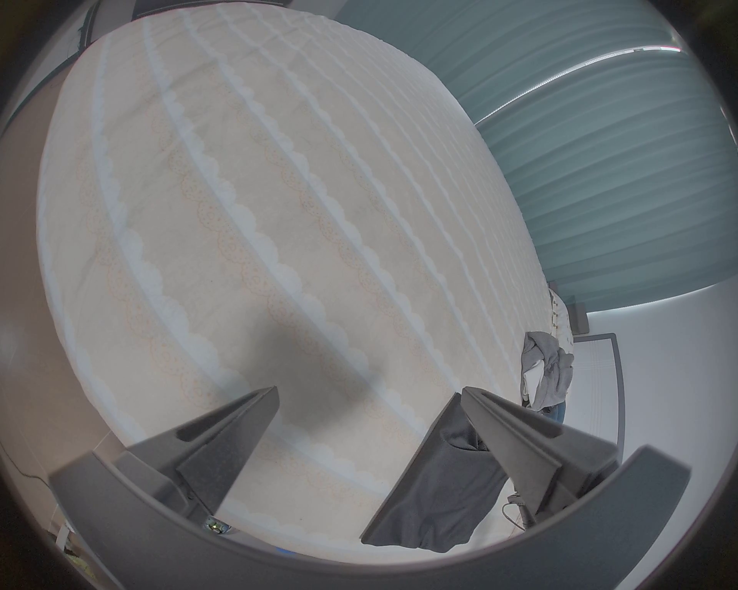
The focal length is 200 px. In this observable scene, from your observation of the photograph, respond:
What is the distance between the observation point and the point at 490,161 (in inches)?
28.16

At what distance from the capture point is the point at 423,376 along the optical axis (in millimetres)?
207

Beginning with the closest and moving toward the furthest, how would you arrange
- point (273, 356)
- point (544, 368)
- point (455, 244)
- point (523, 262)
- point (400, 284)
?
1. point (273, 356)
2. point (400, 284)
3. point (455, 244)
4. point (544, 368)
5. point (523, 262)

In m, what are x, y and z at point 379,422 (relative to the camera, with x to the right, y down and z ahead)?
(0.011, 0.117, 0.165)

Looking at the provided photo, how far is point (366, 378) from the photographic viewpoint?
6.51 inches

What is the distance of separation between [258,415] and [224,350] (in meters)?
0.06

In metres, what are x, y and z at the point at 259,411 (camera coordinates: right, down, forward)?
(-0.045, 0.049, 0.069)

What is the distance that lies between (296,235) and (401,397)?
0.18m

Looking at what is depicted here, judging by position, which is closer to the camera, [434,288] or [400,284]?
[400,284]

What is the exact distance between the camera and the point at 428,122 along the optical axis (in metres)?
0.37

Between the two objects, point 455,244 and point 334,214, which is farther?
point 455,244

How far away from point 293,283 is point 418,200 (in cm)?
21.2

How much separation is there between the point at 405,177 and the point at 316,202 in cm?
15.7

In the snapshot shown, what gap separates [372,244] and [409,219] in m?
0.08

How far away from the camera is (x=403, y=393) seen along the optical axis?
0.19 metres

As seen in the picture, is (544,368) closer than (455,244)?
No

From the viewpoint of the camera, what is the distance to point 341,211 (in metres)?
0.18

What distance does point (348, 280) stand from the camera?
17.2 centimetres

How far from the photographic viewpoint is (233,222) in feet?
0.40

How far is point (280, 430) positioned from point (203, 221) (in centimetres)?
15.5

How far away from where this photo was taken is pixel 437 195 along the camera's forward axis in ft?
0.98

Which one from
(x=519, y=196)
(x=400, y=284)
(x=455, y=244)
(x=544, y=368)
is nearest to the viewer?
(x=400, y=284)

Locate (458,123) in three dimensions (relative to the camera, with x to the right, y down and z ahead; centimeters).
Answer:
(34.5, -65.3, 56.9)
